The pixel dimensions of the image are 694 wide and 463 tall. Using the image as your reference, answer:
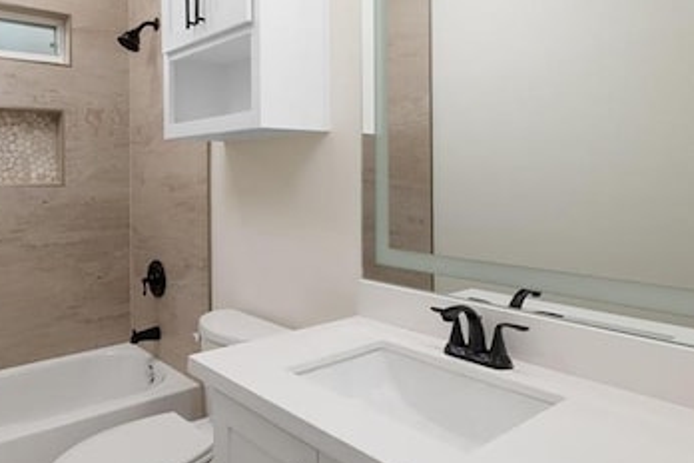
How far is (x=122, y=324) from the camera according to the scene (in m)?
2.77

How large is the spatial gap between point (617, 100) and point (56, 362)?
104 inches

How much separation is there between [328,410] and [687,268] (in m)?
0.72

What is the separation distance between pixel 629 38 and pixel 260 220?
1.29 metres

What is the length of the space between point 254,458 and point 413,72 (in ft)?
3.49

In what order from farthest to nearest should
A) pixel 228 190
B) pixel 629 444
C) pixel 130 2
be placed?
pixel 130 2 → pixel 228 190 → pixel 629 444

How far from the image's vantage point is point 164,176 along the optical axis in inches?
95.9

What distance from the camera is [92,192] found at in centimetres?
258

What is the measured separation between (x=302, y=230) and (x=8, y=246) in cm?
161

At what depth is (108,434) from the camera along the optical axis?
1655mm

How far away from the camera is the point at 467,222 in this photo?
138 centimetres

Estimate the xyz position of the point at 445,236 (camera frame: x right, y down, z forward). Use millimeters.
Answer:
(256, 3, 1420)

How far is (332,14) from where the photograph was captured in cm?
159

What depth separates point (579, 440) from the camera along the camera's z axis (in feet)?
2.92

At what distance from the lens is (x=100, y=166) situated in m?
2.59

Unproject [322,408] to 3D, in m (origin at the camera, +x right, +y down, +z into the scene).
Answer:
(-0.05, 0.31, 0.95)

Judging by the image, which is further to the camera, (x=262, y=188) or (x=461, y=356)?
(x=262, y=188)

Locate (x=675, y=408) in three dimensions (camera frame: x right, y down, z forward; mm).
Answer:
(577, 307, 1020)

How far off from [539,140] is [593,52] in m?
0.22

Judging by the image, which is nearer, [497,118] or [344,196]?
[497,118]

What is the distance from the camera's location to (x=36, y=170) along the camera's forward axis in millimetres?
2442

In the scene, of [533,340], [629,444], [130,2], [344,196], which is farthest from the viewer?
[130,2]

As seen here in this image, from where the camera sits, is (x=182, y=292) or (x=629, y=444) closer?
(x=629, y=444)
